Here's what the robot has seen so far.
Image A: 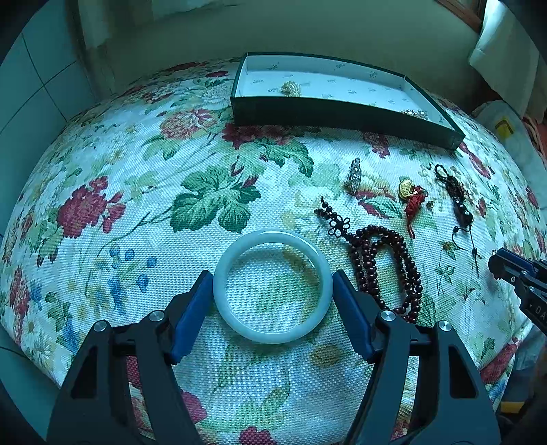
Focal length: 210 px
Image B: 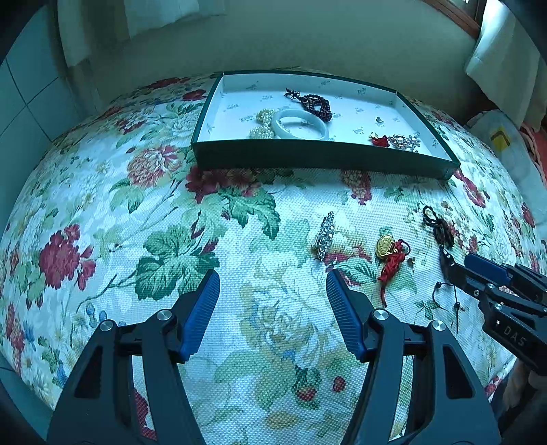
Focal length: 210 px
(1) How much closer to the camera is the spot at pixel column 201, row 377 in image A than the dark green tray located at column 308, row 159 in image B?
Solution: 10.2cm
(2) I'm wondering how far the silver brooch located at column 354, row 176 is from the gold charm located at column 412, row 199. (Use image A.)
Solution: About 5.8cm
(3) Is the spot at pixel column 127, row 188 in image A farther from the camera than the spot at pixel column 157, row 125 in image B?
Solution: No
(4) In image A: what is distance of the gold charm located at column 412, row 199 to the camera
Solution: About 15.5cm
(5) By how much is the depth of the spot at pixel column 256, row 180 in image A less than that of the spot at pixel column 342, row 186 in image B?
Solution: 2.7cm
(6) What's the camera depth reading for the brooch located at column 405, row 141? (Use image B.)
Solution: About 23.0cm
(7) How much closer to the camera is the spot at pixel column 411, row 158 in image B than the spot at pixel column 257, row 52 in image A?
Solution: 10.1cm
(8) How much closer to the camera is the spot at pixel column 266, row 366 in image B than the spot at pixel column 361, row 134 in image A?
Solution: 10.1cm
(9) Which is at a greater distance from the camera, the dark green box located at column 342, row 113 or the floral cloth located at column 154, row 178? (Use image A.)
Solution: The dark green box
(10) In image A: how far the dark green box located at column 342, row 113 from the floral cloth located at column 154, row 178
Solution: About 20.0cm
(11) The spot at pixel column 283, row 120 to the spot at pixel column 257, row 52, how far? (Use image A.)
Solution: About 21.8cm
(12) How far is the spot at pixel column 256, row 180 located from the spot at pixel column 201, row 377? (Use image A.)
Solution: About 14.9cm
